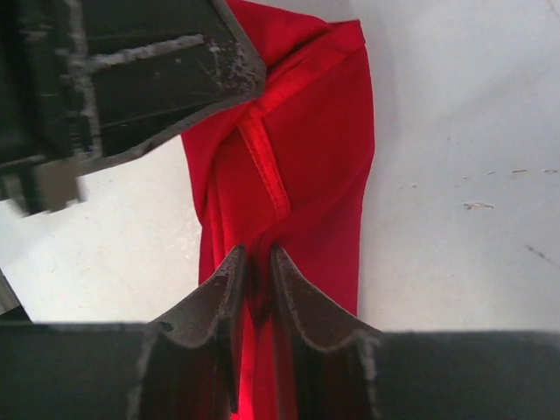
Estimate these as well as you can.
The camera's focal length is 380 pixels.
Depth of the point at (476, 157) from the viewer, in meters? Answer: about 0.160 m
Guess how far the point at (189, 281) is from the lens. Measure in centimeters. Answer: about 19.6 cm
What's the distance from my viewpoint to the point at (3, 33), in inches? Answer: about 2.4 in
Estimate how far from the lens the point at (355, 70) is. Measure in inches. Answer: about 5.8 in
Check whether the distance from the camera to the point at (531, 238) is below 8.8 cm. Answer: no
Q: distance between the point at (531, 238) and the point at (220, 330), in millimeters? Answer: about 148 mm
